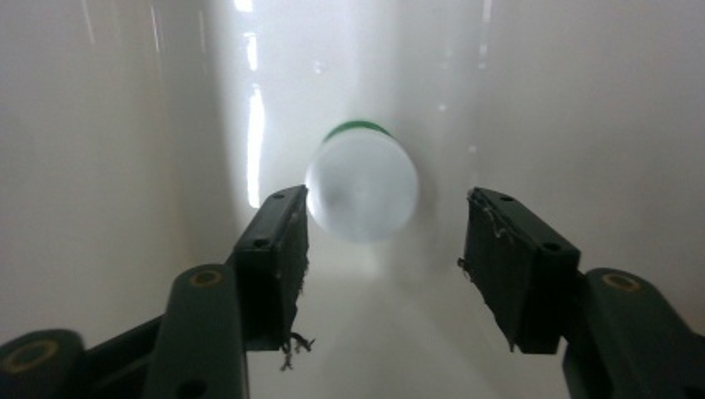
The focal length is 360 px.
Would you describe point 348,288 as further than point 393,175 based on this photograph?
Yes

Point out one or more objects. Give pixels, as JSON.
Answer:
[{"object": "small white bottle", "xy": [361, 187]}]

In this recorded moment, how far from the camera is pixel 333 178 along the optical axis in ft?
0.48

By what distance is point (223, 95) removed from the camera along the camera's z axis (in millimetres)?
171

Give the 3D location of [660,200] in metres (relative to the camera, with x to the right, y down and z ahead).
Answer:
(0.160, 0.001, 0.185)

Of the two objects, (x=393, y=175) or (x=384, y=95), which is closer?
(x=393, y=175)

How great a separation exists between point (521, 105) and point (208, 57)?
0.15 meters

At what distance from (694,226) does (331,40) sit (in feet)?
0.69

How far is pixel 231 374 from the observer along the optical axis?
0.05 metres

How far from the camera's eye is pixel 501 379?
0.22m

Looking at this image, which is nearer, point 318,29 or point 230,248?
point 318,29

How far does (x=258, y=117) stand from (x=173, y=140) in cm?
4.5

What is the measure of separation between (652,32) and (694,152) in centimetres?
6.4

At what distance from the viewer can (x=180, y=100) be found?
0.565 ft

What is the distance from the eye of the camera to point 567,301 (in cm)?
7.3

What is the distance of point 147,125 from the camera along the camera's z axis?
17.2cm

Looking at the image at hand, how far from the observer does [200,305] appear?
0.200 feet

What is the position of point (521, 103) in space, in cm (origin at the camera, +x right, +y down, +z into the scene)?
(8.1, -4.5, 17.2)
